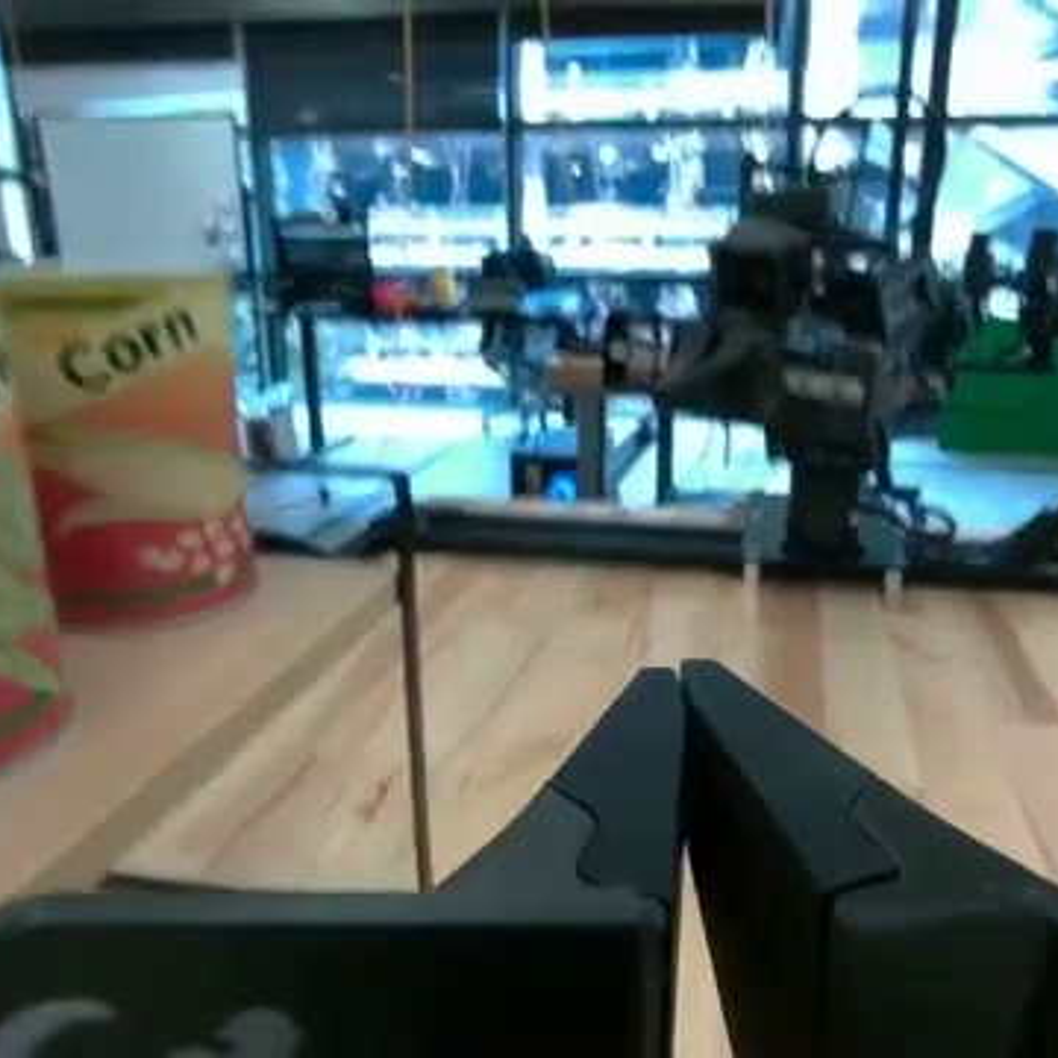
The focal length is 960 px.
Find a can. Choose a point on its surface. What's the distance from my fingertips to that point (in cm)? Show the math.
Where the fingertips would meet: at (673, 706), depth ≈ 11.0 cm
Can: at (121, 336), depth ≈ 24.6 cm
Forward = object depth - fingertip depth = 24.6 - 11.0 = 13.6 cm
Right of the fingertips ≈ -13.1 cm
Down from the fingertips ≈ -7.2 cm
Distance = √(forward² + right² + down²) = √(13.6² + (-13.1)² + (-7.2)²) = 20.2 cm
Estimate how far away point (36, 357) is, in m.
0.242
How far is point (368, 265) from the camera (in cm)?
426.8
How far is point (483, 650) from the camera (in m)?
0.620
